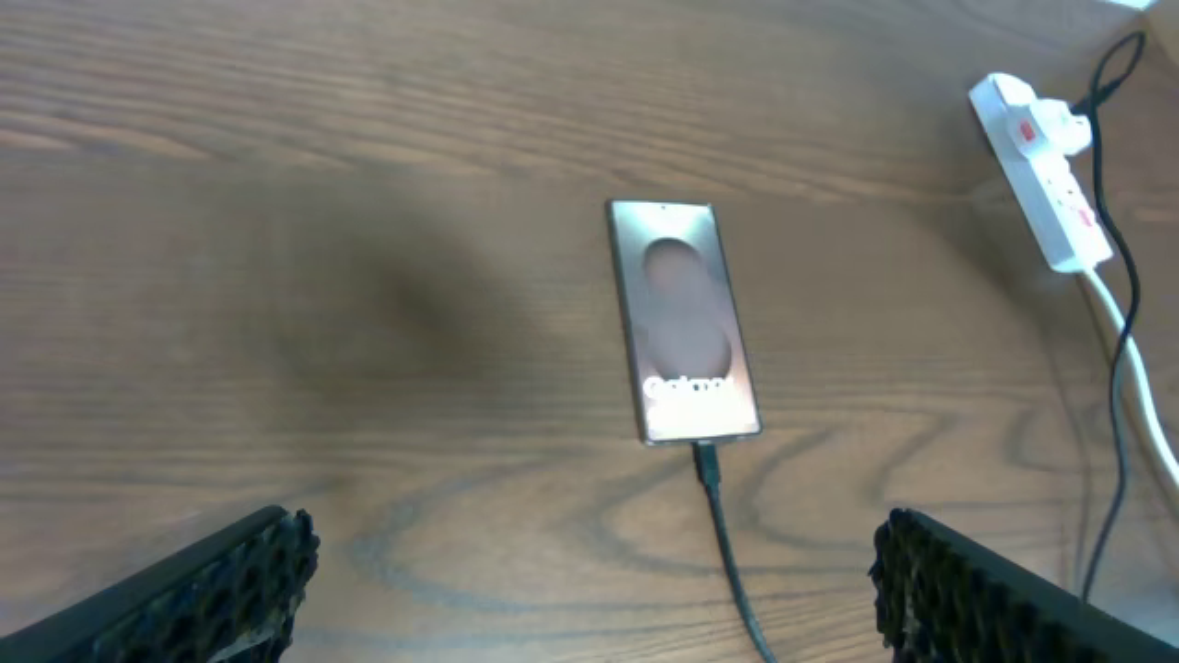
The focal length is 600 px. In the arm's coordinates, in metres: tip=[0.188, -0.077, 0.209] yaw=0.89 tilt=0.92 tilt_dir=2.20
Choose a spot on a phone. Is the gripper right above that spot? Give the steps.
Phone: pixel (686, 347)
Going straight down, the gripper lands at: (443, 580)
Error right in the picture ≈ 0.132 m
Error up in the picture ≈ 0.135 m
Picture right, in the arm's axes = (cos(yaw), sin(yaw)) = (cos(0.89), sin(0.89)) = (0.629, 0.777)
Picture up, in the arm's axes = (-sin(yaw), cos(yaw)) = (-0.777, 0.629)
Move = error right * picture right + error up * picture up = 0.132 * (0.629, 0.777) + 0.135 * (-0.777, 0.629) = (-0.022, 0.187) m
New position = tip + move = (0.188, -0.077) + (-0.022, 0.187) = (0.166, 0.110) m
Distance to move = sqrt((-0.022)^2 + 0.187^2) = 0.188 m
Lined up (within 0.02 m)? 0.188 >= 0.02, so no
